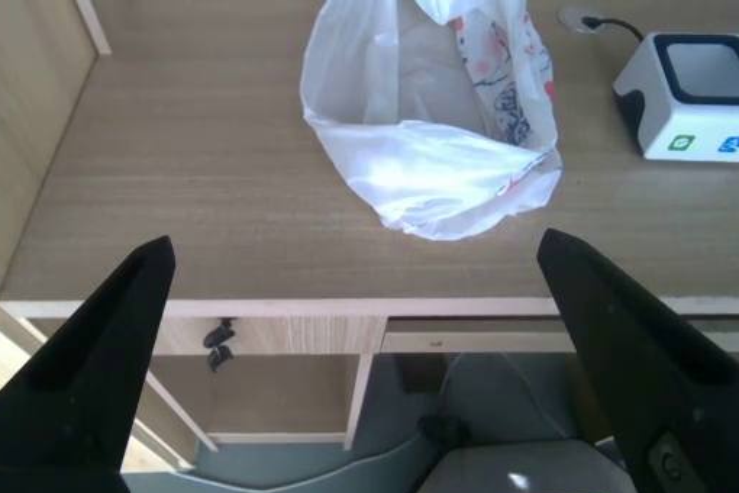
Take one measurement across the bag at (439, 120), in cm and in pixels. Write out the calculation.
True size ≈ 20.6 cm
Endpoints: (306, 120), (554, 120)
Size in the image = 554 - 306 = 248 px
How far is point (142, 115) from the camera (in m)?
0.48
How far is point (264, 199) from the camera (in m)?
0.42
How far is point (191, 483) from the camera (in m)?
0.94
